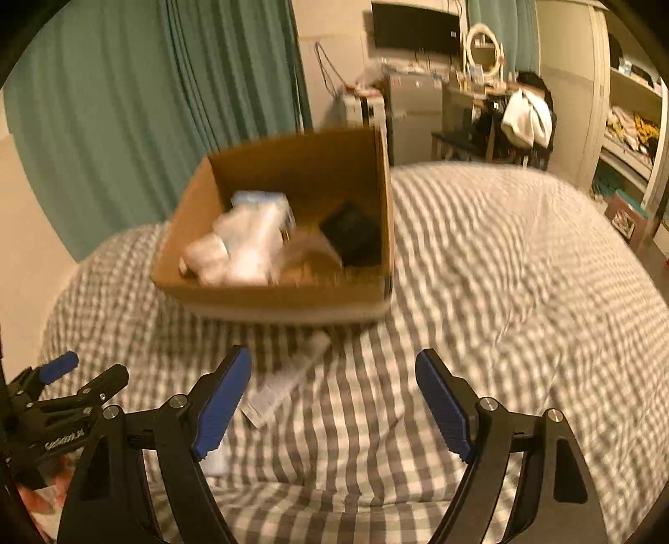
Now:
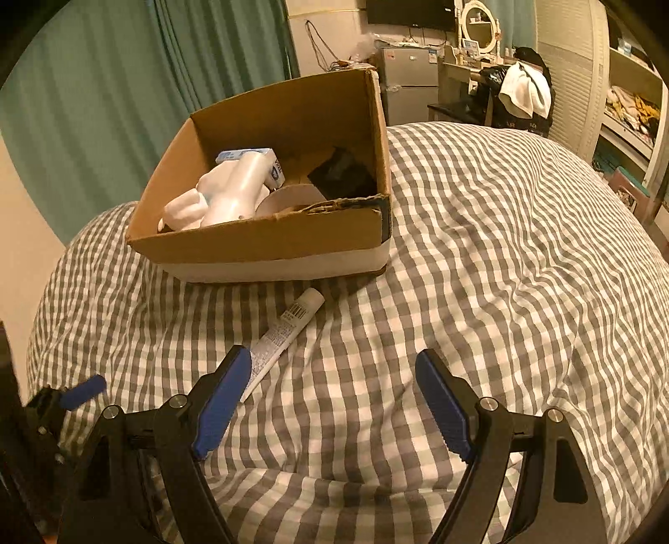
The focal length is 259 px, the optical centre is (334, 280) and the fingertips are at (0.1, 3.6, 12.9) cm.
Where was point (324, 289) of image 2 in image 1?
[331, 331]
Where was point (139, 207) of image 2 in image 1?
[163, 248]
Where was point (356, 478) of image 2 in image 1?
[355, 491]
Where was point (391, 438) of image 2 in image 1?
[384, 460]
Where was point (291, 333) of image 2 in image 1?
[302, 370]
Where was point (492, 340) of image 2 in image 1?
[475, 381]
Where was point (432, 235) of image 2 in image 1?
[428, 285]
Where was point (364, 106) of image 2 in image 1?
[373, 162]
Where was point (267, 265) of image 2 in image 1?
[282, 314]
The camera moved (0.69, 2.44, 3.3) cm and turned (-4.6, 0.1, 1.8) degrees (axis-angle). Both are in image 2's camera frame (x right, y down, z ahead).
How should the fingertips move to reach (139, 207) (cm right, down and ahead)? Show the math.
Match in image 1: (163, 248)
Lens distortion: too large to triangulate
Estimated depth ≈ 18.2 cm
Right of the camera ≈ -18.0 cm
Down from the camera ≈ -6.8 cm
Offset = (right, down, depth) - fingertips = (-18.0, -6.8, 18.2) - (0.1, 3.6, 12.9) = (-18.1, -10.4, 5.3) cm
Would closing now pinch that exact spot? no
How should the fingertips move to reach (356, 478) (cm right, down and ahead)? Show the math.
Match in image 1: (355, 491)
Lens distortion: too large to triangulate
Estimated depth ≈ 12.6 cm
Right of the camera ≈ 1.4 cm
Down from the camera ≈ 12.3 cm
Offset = (right, down, depth) - fingertips = (1.4, 12.3, 12.6) - (0.1, 3.6, 12.9) = (1.3, 8.7, -0.3) cm
Would closing now pinch that exact spot? no
